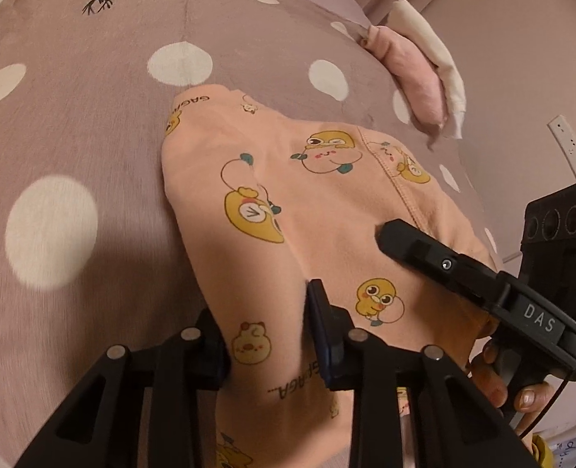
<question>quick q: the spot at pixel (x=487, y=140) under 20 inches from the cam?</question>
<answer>nope</answer>
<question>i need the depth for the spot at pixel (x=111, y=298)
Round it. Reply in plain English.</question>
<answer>Approximately 4 inches.</answer>
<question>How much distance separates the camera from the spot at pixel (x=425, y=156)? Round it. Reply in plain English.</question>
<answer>The depth is 16 inches.</answer>
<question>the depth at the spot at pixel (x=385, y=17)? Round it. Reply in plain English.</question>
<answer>About 35 inches from the camera.</answer>
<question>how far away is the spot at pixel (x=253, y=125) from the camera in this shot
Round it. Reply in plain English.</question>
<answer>About 7 inches.</answer>
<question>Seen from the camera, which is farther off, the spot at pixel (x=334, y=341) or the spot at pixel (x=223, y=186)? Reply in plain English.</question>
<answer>Farther: the spot at pixel (x=223, y=186)</answer>
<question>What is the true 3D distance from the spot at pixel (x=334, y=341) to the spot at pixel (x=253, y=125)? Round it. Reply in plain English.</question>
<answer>That's roughly 6 inches.</answer>
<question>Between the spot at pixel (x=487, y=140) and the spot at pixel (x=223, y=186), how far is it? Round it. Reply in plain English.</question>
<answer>Just about 45 inches.</answer>
